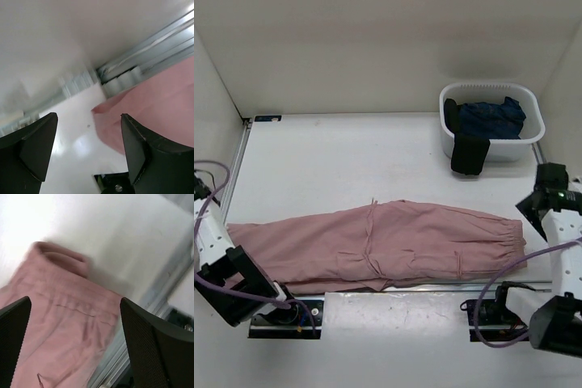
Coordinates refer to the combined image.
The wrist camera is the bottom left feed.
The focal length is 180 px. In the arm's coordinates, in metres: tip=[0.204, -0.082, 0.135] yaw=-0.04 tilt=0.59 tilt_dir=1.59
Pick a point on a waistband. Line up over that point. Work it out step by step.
Waistband: at (78, 289)
Going straight down, the gripper lands at: (81, 268)
Error right in the picture ≈ -0.002 m
Error up in the picture ≈ -0.020 m
Picture right, in the arm's axes = (cos(yaw), sin(yaw)) = (cos(-0.04), sin(-0.04)) = (0.999, -0.040)
Picture up, in the arm's axes = (-sin(yaw), cos(yaw)) = (0.040, 0.999)
Move = error right · picture right + error up · picture up = -0.002 · (0.999, -0.040) + (-0.020) · (0.040, 0.999) = (-0.003, -0.020) m
Goal = tip + move = (0.204, -0.082) + (-0.003, -0.020) = (0.201, -0.102) m
Distance to move = √((-0.003)² + (-0.020)²) = 0.02022 m
Already lined up (within 0.02 m)? 0.02022 ≥ 0.02, so no
